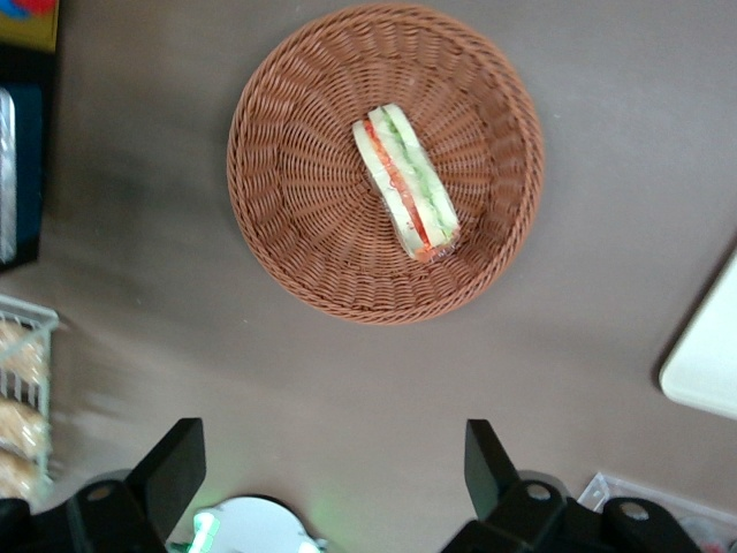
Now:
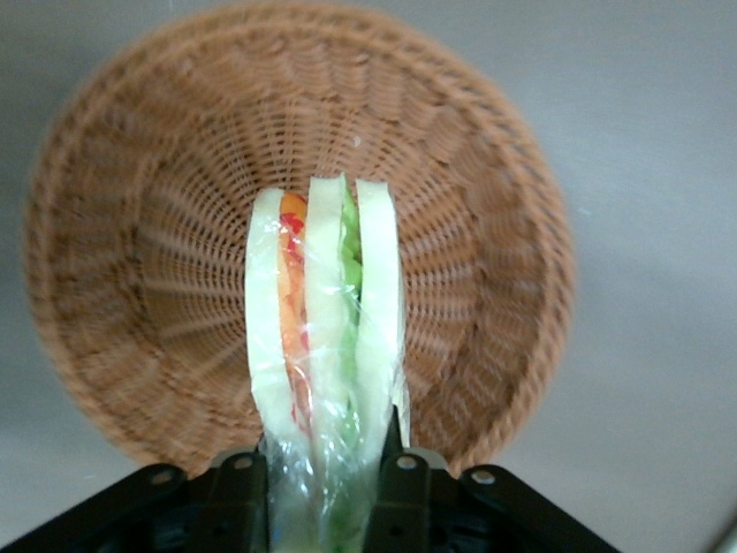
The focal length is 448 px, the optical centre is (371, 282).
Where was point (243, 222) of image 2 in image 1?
[344, 138]
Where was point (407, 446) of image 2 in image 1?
on the gripper
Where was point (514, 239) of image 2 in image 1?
[507, 131]
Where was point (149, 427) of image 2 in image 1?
[293, 269]
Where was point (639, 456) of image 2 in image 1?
[608, 286]
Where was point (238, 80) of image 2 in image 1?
[343, 50]
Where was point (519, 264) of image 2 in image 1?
[512, 147]
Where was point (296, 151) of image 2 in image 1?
[375, 90]
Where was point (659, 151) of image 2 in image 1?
[602, 72]
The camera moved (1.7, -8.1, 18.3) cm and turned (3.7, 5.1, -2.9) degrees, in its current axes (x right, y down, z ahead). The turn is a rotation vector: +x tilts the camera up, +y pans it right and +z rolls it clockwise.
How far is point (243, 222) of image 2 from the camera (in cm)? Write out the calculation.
Match in image 1: (344, 138)
Lens distortion: small
With the camera's turn undone = (344, 138) rotated by (-3.7, -5.1, 2.9) degrees = (311, 166)
Disparity in x = 311 − 243 = 68 px
Pixels from centre = 311 − 371 = -60 px
Depth = (focal length × move right − pixels from centre × move ahead) ÷ disparity = (448 × 1.7 − (-60) × 18.3) ÷ 68 = (761.6 − (-1098)) ÷ 68 = 1859.6 ÷ 68 = 27.3 cm
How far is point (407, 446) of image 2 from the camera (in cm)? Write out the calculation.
Match in image 1: it moves with the camera, so can't triangulate
Estimated depth ≈ 13.4 cm
